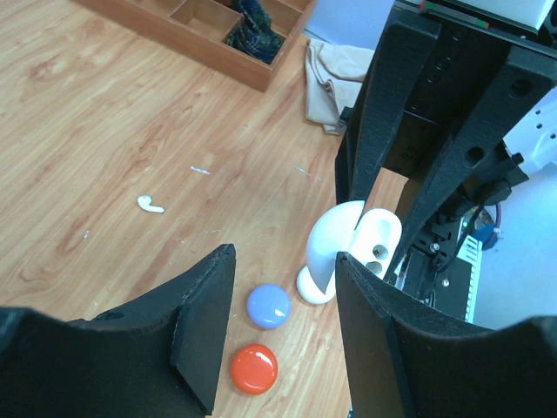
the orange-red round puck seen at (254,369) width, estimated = 0.05 meters
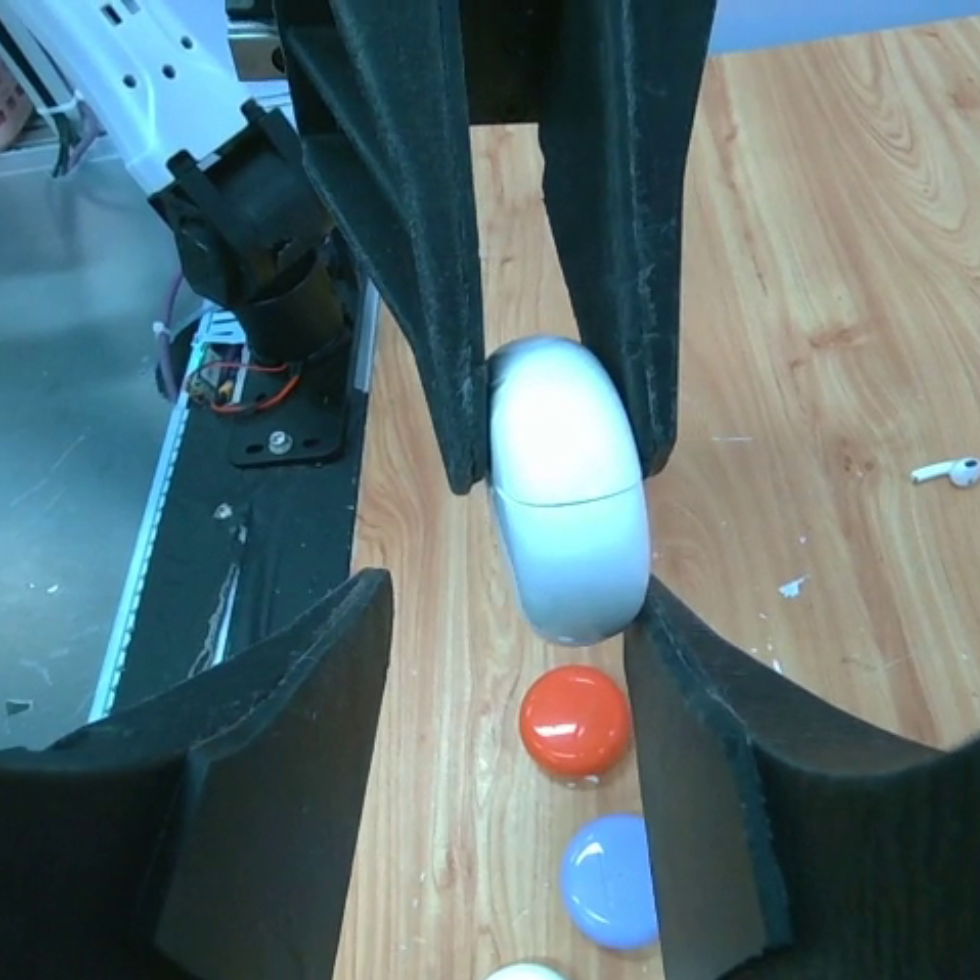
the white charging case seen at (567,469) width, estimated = 0.02 meters
